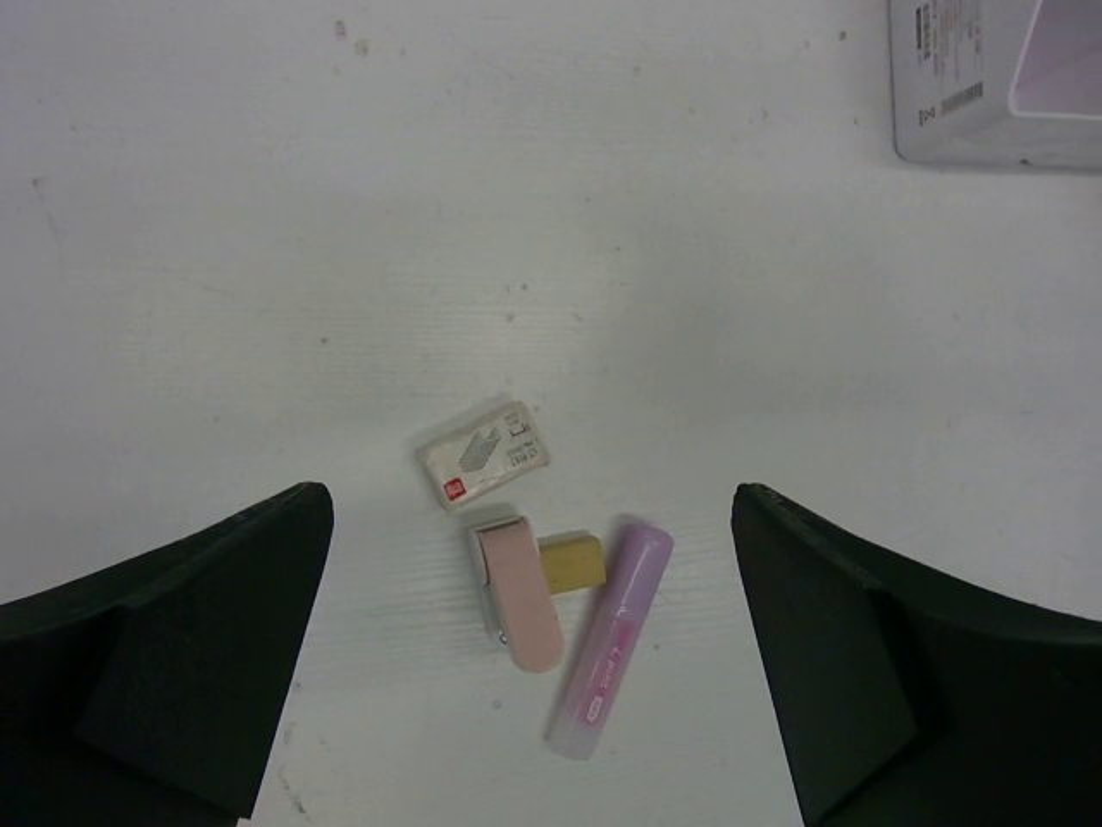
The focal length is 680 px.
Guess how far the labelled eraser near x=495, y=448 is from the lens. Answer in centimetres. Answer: 30 centimetres.
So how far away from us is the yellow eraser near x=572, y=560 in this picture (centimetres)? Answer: 32 centimetres.
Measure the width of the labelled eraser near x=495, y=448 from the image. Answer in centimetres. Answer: 3 centimetres.
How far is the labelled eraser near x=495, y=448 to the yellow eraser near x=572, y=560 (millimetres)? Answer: 66 millimetres.
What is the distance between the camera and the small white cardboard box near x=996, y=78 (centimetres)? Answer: 32 centimetres.
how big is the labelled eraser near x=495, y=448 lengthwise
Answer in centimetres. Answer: 5 centimetres.
